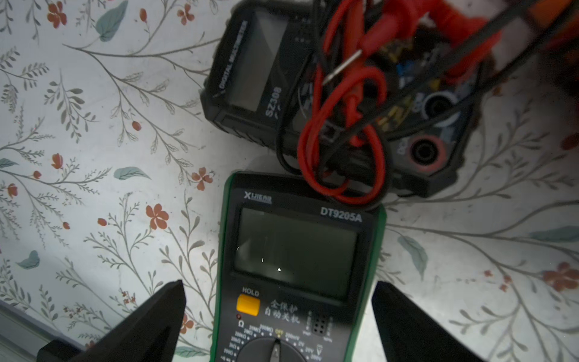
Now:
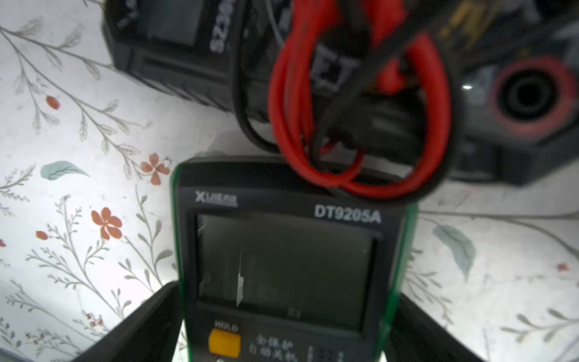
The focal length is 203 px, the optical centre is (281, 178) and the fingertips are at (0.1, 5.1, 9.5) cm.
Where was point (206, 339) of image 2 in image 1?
[235, 300]
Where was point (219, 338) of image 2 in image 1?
[245, 300]
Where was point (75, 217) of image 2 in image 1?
[133, 209]
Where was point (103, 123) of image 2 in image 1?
[170, 143]
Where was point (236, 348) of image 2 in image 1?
[256, 309]
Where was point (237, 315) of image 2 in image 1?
[259, 284]
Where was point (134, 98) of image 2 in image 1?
[196, 129]
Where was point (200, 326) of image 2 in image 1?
[232, 290]
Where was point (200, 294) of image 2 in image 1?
[235, 266]
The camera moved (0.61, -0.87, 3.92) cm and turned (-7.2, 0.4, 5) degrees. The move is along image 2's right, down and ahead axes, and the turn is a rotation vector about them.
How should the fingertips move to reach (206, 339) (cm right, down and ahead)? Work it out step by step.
Match in image 1: (235, 300)
Lens distortion: small
Without the rotation = (235, 300) rotated by (7.2, -0.4, -5) degrees = (246, 271)
Shift in y = 271 − 339 = -68 px
Pixels from centre = 271 − 178 = 93 px
Depth = (focal length × move down − pixels from centre × move ahead) ÷ shift = (203 × (-0.87) − 93 × 3.92) ÷ (-68) = (-176.61 − 364.56) ÷ (-68) = -541.17 ÷ (-68) = 8.0 cm
Right of the camera ≈ -2.9 cm
Down from the camera ≈ 5.9 cm
From the fingertips = (right, down, depth) − fingertips = (-2.9, 5.9, 8.0) − (0.1, 5.1, 9.5) = (-3.0, 0.8, -1.5) cm
Between the fingers? maybe
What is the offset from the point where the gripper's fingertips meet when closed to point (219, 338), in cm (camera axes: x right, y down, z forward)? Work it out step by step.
Match in image 1: (245, 300)
Lens distortion: small
Without the rotation = (245, 300) rotated by (7.2, -0.4, -5) degrees = (255, 270)
Shift in y = 270 − 338 = -68 px
Pixels from centre = 270 − 178 = 92 px
Depth = (focal length × move down − pixels from centre × move ahead) ÷ shift = (203 × (-0.87) − 92 × 3.92) ÷ (-68) = (-176.61 − 360.64) ÷ (-68) = -537.25 ÷ (-68) = 7.9 cm
Right of the camera ≈ -2.4 cm
Down from the camera ≈ 5.8 cm
From the fingertips = (right, down, depth) − fingertips = (-2.4, 5.8, 7.9) − (0.1, 5.1, 9.5) = (-2.5, 0.7, -1.6) cm
Between the fingers? maybe
